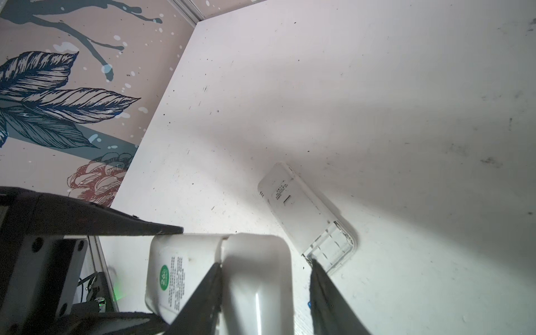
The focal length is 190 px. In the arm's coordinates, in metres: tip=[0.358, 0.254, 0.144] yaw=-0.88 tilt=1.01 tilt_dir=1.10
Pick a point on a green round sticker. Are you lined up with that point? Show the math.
Green round sticker: at (164, 272)
Going straight down, the gripper lands at: (265, 272)
Error right in the image ≈ -0.082 m
Error up in the image ≈ -0.002 m
Image right, in the arm's axes = (cos(yaw), sin(yaw)) = (cos(-0.88), sin(-0.88)) = (0.637, -0.771)
Image up, in the arm's axes = (-sin(yaw), cos(yaw)) = (0.771, 0.637)
Move = error right × image right + error up × image up = -0.082 × (0.637, -0.771) + (-0.002) × (0.771, 0.637) = (-0.054, 0.062) m
Goal = tip + move = (0.358, 0.254) + (-0.054, 0.062) = (0.304, 0.316) m
Length of the move = √((-0.054)² + 0.062²) = 0.082 m
Lined up (within 0.02 m)? 0.082 ≥ 0.02, so no
